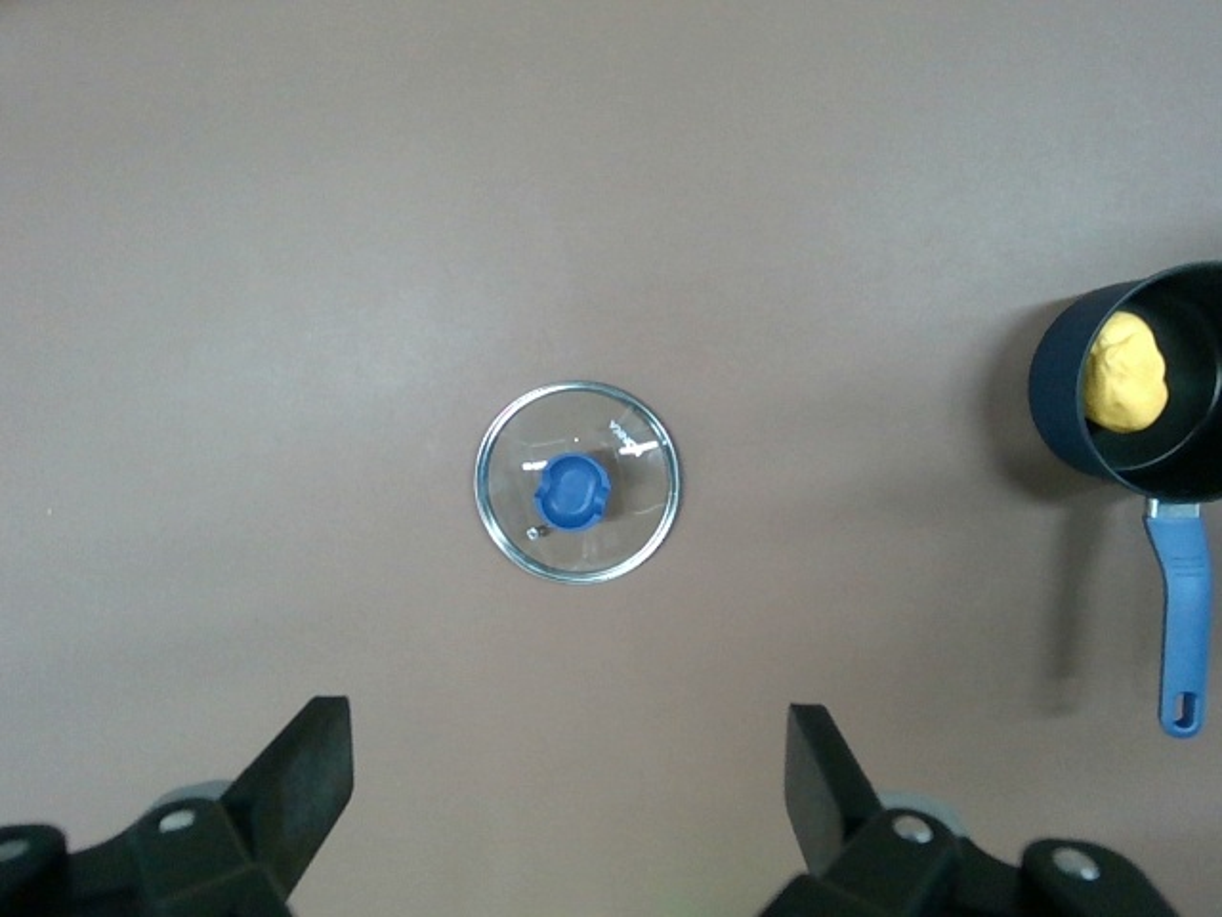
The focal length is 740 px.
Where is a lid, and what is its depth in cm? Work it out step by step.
Location: (579, 463)
Endpoints: (476, 482), (678, 482)
Size in pixels = 678 - 476 = 202 px
Real size: about 17.3 cm
Depth = focal length * real size / size in pixels = 740 * 17.3 / 202 = 63.4 cm
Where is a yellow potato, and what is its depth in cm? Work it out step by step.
Location: (1127, 367)
Endpoints: (1126, 314), (1126, 432)
Size in pixels = 432 - 314 = 118 px
Real size: about 8.8 cm
Depth = focal length * real size / size in pixels = 740 * 8.8 / 118 = 55.2 cm
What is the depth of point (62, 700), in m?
0.68
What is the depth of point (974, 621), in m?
0.63
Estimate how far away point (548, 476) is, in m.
0.58
